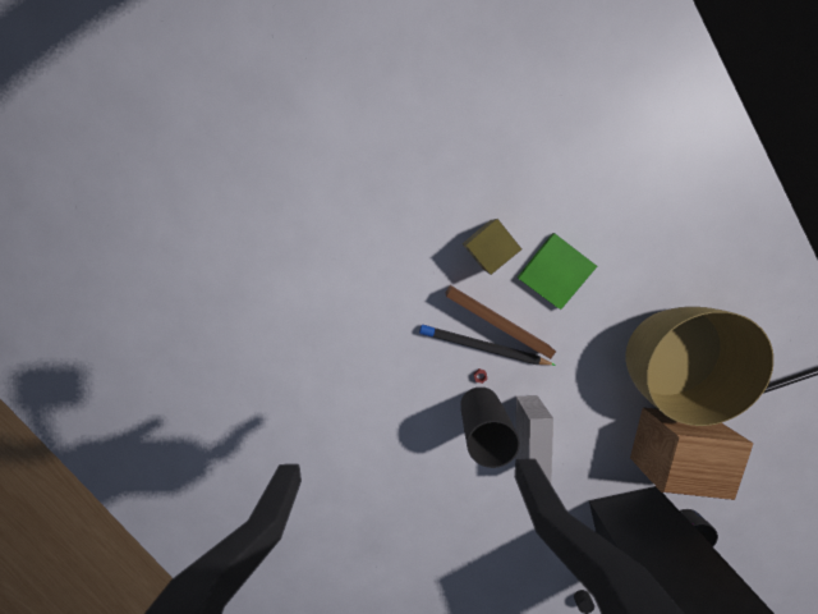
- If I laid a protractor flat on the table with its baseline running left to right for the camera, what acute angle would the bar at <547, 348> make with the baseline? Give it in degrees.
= 31
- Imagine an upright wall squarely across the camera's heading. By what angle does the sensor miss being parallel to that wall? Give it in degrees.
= 78
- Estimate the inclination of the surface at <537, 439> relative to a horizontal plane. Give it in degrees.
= 0
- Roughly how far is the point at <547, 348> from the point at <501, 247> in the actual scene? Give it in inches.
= 4.3
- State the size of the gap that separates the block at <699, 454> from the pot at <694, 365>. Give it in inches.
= 0.4
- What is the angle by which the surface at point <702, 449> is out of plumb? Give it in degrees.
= 90
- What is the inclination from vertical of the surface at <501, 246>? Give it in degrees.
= 90
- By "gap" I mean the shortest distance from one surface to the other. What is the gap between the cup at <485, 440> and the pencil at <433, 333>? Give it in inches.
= 1.5
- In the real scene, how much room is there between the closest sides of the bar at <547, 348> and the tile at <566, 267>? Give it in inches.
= 1.4
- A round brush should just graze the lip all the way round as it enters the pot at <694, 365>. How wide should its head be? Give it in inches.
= 4.1
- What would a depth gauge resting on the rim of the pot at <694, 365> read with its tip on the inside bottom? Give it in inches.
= 1.8
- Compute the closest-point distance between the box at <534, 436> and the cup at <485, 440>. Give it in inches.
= 0.6
